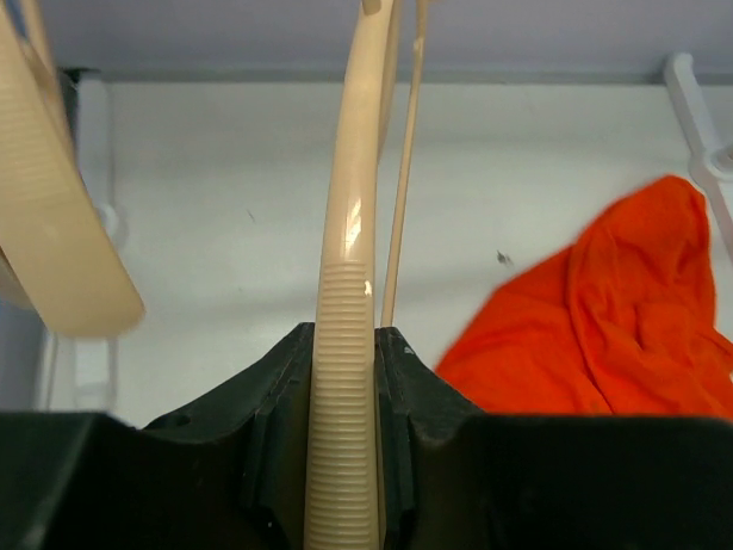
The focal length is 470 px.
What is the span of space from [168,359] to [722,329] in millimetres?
625

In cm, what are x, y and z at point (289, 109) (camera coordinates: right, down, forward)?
(-9.8, -21.0, 59.1)

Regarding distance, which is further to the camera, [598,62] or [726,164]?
[598,62]

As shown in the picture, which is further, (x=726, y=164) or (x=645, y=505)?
(x=726, y=164)

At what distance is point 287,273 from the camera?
0.511 meters

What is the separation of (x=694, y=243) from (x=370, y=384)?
60.1cm

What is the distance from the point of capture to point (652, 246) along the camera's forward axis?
1.794 ft

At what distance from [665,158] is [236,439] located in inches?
28.77

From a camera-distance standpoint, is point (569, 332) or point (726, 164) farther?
point (726, 164)

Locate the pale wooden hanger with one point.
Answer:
(348,227)

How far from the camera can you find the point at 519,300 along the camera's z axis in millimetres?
511

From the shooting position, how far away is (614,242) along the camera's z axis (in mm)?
542

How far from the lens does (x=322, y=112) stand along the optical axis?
0.594 metres

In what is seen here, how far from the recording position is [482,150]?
23.62 inches

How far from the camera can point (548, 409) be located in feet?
1.540

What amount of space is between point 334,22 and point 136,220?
0.328m

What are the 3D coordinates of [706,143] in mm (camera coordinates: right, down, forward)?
(452, -175, 618)

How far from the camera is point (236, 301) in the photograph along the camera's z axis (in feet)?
1.619
